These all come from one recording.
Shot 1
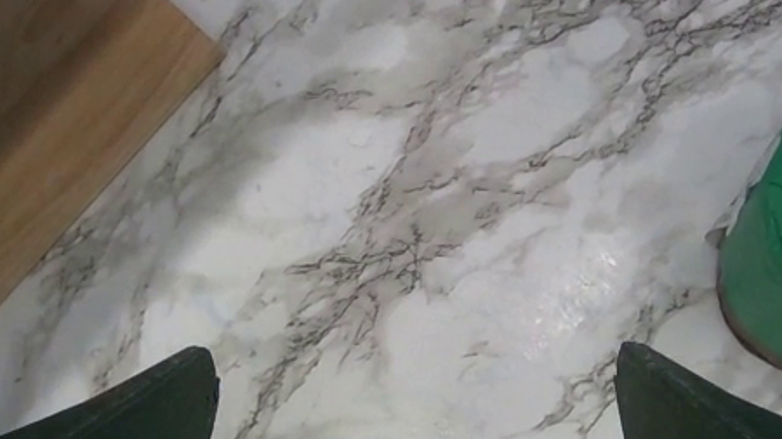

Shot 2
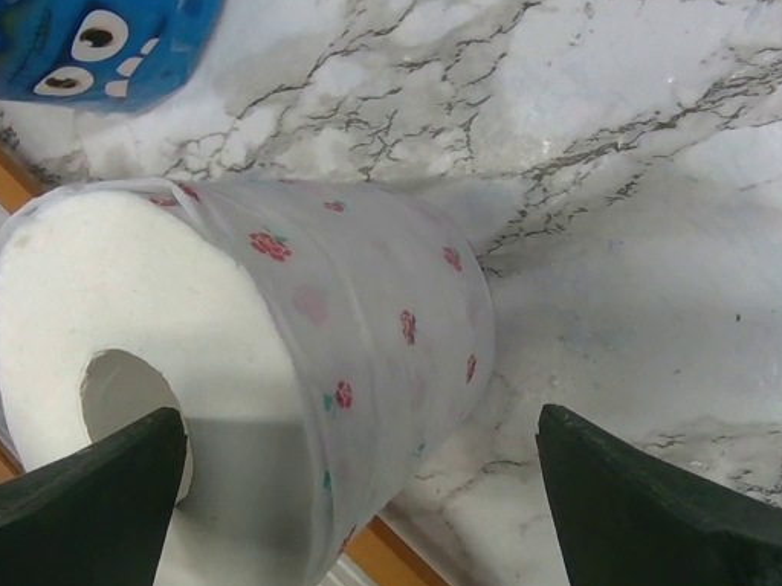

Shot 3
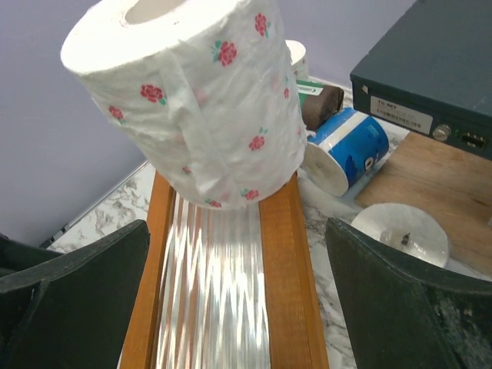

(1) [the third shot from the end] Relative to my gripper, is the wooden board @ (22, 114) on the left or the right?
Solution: left
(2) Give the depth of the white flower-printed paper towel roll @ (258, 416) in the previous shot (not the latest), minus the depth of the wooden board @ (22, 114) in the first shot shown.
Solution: -30.3 cm
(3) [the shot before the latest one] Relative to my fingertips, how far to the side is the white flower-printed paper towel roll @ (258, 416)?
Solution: 1.9 cm to the left
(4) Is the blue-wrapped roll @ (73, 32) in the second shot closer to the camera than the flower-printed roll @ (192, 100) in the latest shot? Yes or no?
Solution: no
